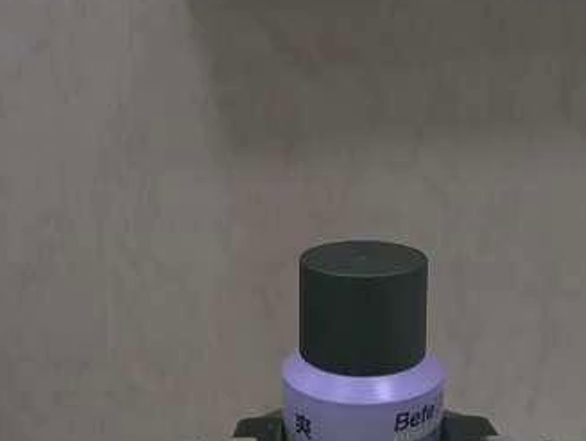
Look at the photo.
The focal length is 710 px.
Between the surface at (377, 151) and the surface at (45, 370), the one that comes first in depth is the surface at (377, 151).
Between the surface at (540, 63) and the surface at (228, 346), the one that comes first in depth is the surface at (540, 63).
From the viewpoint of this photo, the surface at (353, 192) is 45.1 centimeters away.
